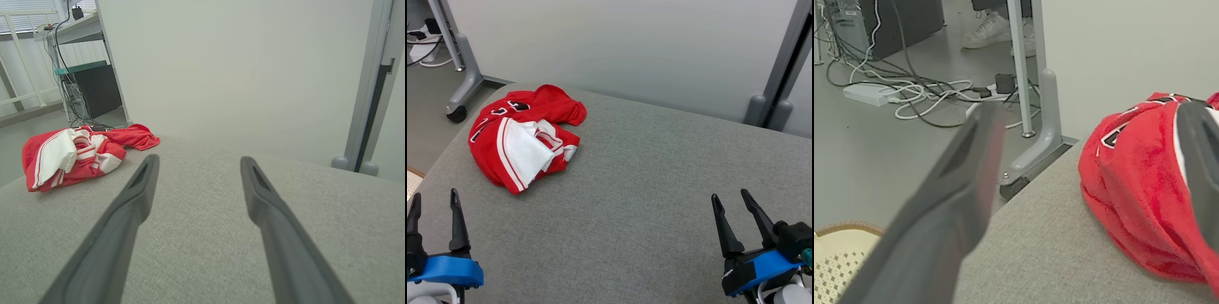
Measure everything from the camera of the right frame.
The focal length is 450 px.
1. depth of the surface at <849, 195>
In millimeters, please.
1220
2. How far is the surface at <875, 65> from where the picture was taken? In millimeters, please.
1934
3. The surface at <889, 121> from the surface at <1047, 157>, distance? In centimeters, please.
66
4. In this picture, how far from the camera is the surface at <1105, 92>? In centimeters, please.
94
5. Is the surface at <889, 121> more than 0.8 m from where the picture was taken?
Yes.
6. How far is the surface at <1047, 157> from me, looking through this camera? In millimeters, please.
1059
